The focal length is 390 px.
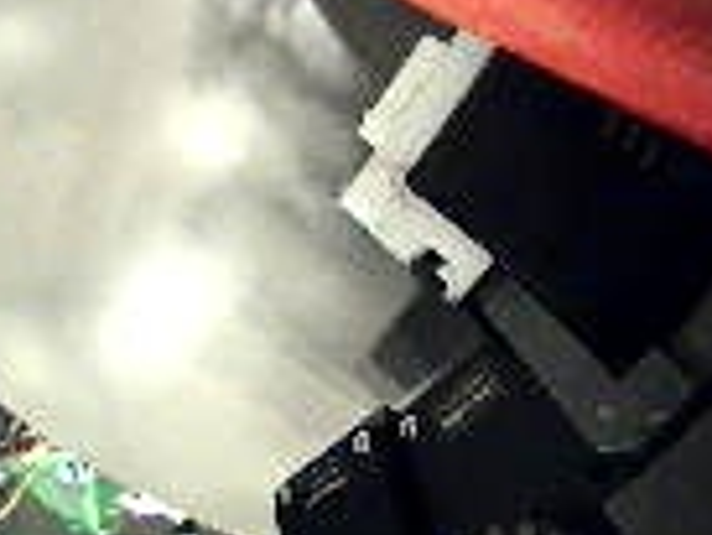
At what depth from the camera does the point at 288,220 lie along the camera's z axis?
3.57 inches

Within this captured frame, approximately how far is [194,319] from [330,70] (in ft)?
0.250

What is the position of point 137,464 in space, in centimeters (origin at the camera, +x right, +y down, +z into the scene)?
(-8.7, 9.0, 14.5)

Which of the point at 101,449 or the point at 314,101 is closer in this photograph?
the point at 314,101

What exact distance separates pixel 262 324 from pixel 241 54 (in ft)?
0.228

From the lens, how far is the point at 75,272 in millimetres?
100

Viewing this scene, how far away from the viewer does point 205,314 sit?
0.104 metres

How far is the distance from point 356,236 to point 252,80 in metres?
0.043

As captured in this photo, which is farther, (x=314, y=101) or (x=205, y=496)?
(x=205, y=496)

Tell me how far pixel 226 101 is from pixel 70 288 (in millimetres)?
81

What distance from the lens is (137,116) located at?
0.078 metres

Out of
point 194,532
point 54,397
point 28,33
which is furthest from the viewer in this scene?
point 194,532

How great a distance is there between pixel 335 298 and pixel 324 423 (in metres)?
0.046

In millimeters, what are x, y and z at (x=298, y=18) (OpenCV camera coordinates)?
(-10, -51, 69)

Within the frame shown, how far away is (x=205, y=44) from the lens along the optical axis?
0.233ft

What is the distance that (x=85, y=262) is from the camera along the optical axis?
0.098 metres

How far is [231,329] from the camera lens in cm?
10.6

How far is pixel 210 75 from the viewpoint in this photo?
74mm

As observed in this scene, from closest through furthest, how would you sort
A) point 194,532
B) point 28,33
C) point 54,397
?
point 28,33
point 54,397
point 194,532

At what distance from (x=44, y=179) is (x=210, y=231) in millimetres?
54

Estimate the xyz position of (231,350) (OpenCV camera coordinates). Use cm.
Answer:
(-3.5, 2.5, 10.9)

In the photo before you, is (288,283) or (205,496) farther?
(205,496)

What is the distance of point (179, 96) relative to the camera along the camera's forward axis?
76 millimetres
